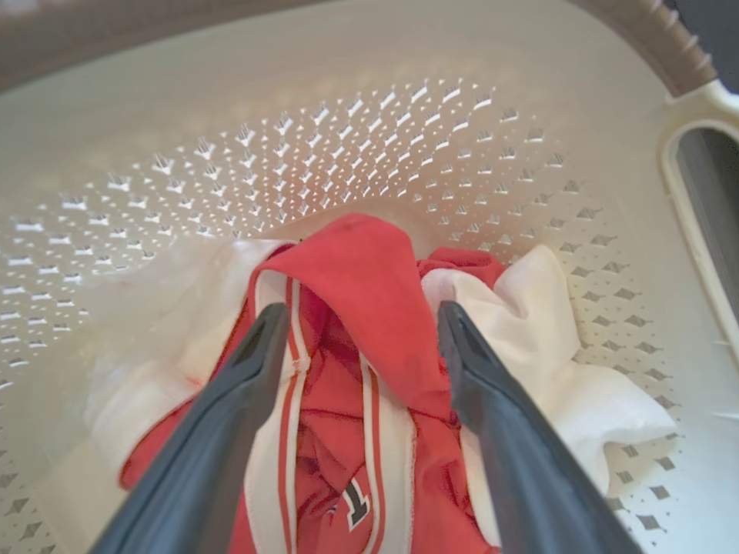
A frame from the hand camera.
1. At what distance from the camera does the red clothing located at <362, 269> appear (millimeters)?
Roughly 160 mm.
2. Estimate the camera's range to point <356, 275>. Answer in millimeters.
Roughly 159 mm.
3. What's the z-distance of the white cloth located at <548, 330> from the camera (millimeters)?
Roughly 177 mm.
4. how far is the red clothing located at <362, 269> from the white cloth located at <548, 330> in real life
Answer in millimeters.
Roughly 93 mm.
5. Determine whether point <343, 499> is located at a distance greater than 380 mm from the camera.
No.
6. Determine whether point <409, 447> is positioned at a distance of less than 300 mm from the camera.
Yes.
